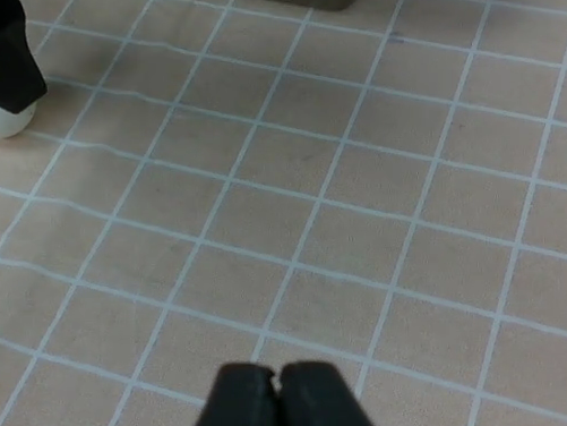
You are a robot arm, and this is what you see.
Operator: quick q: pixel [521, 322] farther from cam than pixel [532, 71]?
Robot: no
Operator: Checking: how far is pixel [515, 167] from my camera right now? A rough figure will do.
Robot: 51 centimetres
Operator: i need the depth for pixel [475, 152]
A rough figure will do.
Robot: 51 centimetres
